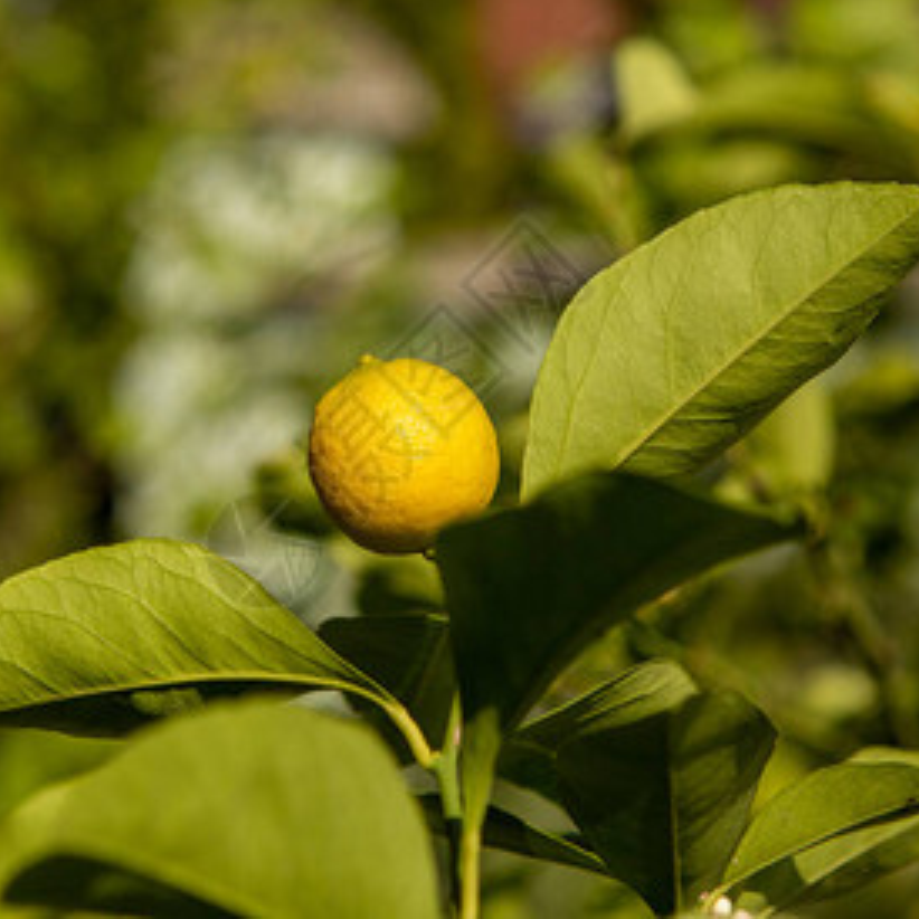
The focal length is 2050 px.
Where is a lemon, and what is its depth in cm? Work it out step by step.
Position in the image: (400, 454)
Edges: (400, 360), (404, 551)
Apparent size = √((404 - 400)² + (551 - 360)²) = 191 px
True size ≈ 3.6 cm
Depth = focal length · true size / apparent size = 2050 · 3.6 / 191 = 38.6 cm
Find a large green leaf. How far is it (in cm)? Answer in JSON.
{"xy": [119, 649], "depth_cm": 37.0}
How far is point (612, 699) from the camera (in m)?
0.372
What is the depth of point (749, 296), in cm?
36.3
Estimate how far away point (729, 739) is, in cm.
36.7
